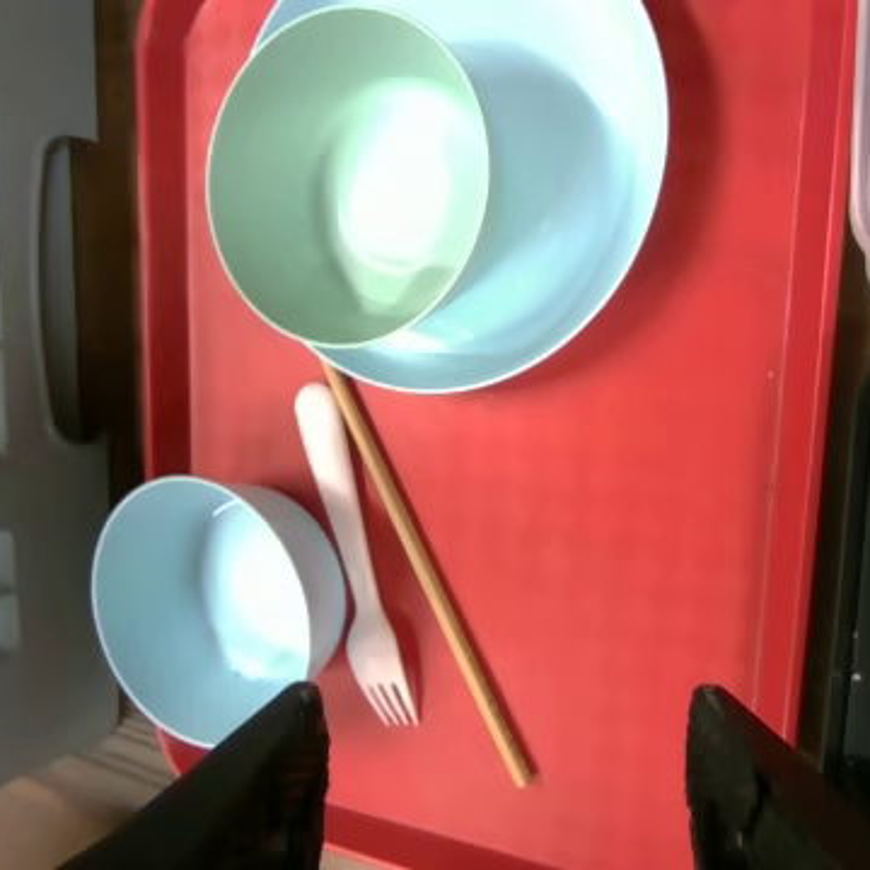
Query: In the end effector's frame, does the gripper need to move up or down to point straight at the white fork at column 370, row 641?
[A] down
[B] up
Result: [A]
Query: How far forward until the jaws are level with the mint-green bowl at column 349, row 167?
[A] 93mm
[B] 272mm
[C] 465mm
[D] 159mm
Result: [B]
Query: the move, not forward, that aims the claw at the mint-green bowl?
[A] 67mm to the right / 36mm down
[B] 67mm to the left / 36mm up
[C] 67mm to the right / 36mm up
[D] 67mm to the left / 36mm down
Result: [B]
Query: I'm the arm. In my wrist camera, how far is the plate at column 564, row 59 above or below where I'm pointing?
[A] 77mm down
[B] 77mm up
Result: [B]
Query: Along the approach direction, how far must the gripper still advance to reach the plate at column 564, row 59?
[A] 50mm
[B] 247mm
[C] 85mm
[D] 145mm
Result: [B]
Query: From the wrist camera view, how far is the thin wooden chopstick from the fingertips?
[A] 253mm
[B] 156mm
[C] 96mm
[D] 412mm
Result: [A]
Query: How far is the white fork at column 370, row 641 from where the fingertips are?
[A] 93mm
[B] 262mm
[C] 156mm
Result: [B]
